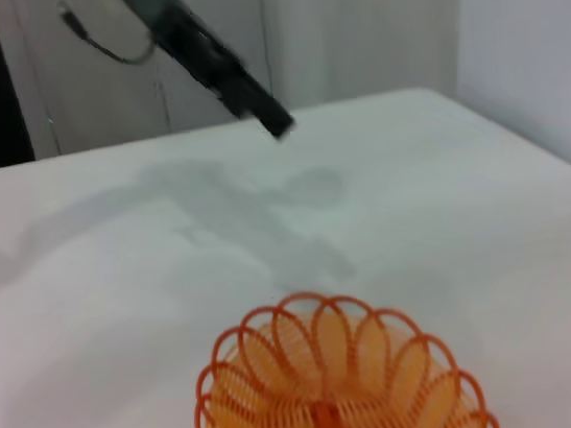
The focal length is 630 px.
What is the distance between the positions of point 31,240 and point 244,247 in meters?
0.162

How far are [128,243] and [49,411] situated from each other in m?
0.156

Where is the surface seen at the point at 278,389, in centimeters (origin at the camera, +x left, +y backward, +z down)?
(0.4, -31.3, 8.7)

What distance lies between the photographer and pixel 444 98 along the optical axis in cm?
67.5

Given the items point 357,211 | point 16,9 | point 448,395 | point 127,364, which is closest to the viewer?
point 448,395

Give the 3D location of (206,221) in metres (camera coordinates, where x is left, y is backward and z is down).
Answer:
(0.060, -0.480, 0.006)

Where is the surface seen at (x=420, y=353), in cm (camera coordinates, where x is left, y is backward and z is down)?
(-6.6, -30.8, 6.8)

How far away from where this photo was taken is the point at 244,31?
4.636 feet

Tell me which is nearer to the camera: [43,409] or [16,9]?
[43,409]

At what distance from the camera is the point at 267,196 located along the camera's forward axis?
1.667 ft

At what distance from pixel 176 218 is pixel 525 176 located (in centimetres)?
28.0

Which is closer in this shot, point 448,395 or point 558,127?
point 448,395

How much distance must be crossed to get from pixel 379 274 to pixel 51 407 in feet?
0.676

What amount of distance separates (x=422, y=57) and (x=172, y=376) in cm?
57.6

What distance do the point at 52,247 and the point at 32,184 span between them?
0.115 meters

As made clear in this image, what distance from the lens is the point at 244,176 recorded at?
54.1 cm

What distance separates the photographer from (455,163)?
539 mm

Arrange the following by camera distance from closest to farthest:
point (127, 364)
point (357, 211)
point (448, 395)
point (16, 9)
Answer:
point (448, 395) → point (127, 364) → point (357, 211) → point (16, 9)

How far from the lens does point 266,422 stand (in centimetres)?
29.6

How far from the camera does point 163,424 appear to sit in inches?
12.34

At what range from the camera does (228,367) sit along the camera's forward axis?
30.4 cm

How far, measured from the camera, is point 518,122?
624 mm
